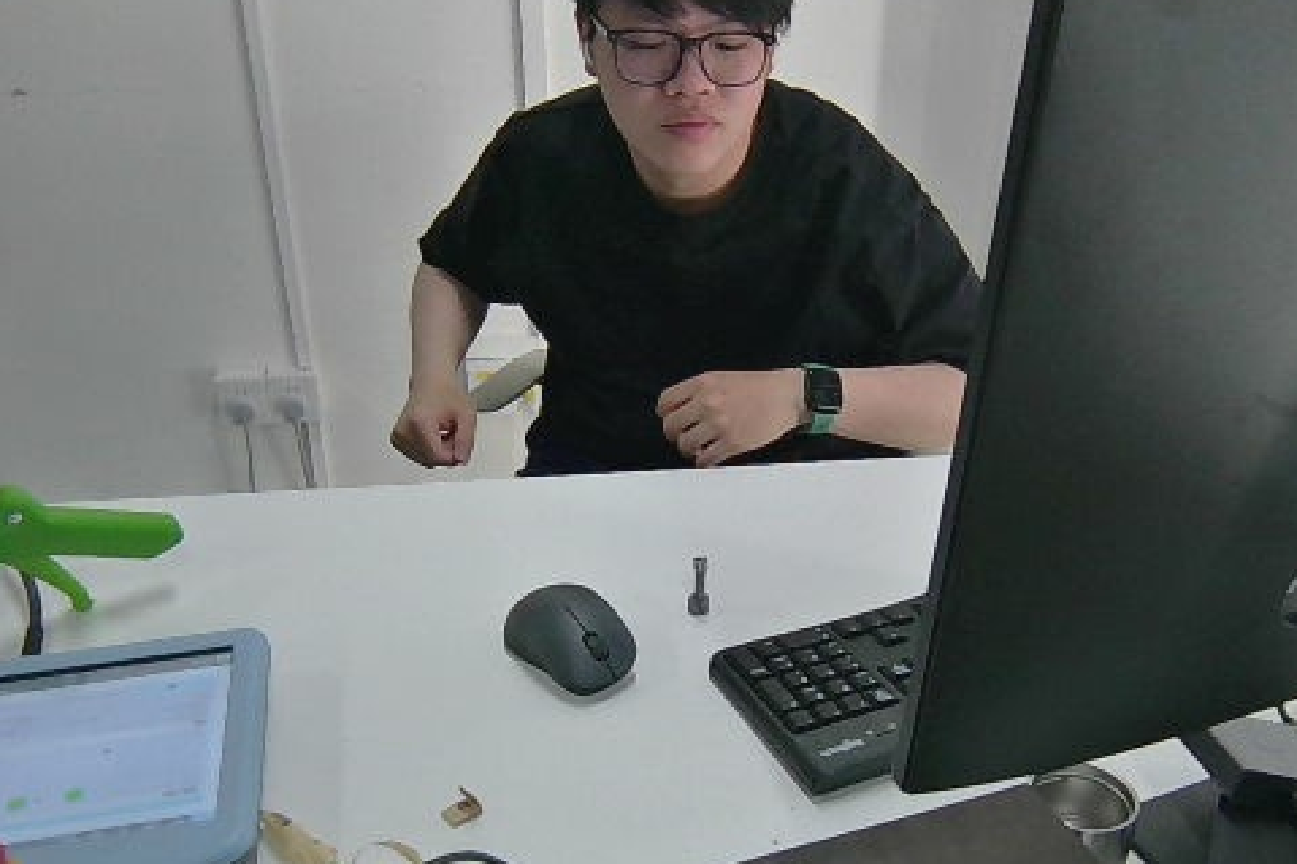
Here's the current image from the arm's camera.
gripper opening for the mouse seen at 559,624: 6.2 cm
